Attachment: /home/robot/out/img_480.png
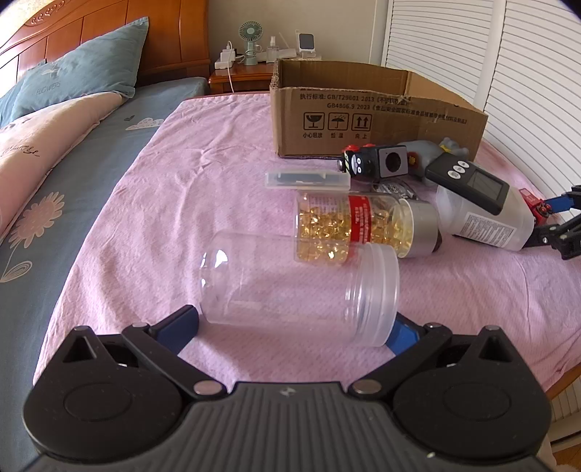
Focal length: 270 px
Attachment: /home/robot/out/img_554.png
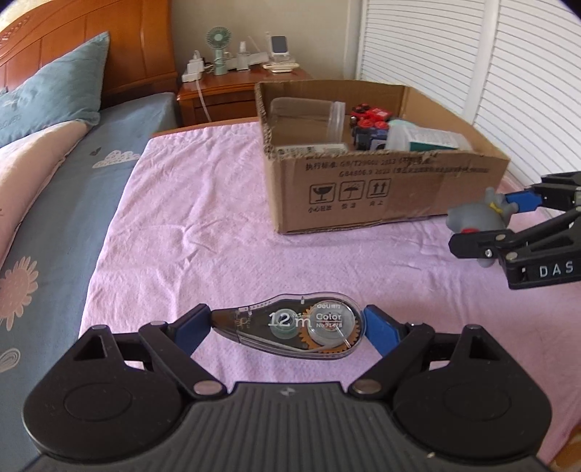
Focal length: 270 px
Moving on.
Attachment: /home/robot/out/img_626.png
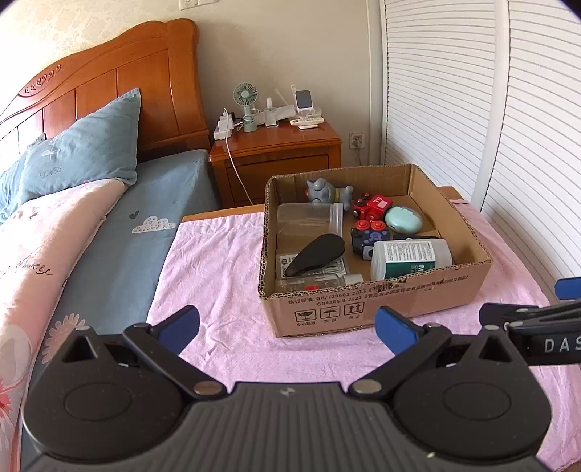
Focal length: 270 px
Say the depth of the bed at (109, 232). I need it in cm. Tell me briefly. Roughly 65.3 cm from the viewpoint.
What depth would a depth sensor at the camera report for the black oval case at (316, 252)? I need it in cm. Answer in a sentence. The black oval case at (316, 252) sits about 33.0 cm away.
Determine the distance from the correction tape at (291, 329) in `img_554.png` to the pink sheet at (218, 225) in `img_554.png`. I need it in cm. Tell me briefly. About 14.0 cm.
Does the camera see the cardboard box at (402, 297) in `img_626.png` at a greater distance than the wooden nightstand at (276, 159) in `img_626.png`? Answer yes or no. No.
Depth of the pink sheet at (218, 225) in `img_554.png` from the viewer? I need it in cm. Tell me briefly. 24.3 cm, roughly.
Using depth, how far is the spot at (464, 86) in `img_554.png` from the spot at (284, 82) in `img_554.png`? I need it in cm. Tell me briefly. 58.6 cm
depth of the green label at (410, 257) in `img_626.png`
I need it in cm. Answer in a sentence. The depth is 25.6 cm.
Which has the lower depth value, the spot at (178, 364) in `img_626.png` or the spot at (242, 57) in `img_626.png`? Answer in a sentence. The spot at (178, 364) in `img_626.png` is in front.
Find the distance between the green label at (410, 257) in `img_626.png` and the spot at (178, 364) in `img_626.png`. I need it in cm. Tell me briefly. About 24.5 cm.
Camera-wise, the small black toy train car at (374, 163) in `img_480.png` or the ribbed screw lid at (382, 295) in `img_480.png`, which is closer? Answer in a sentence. I'd say the ribbed screw lid.
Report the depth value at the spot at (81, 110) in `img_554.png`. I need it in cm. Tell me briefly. About 60.1 cm from the camera.
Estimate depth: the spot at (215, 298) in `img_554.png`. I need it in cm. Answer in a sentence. I'd estimate 19.5 cm.
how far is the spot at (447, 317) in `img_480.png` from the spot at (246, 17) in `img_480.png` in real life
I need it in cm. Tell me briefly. 137.0 cm
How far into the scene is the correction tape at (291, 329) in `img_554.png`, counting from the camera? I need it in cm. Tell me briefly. Depth: 13.5 cm.
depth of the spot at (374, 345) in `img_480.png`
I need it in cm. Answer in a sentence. The camera is 12.6 cm from the spot at (374, 345) in `img_480.png`.
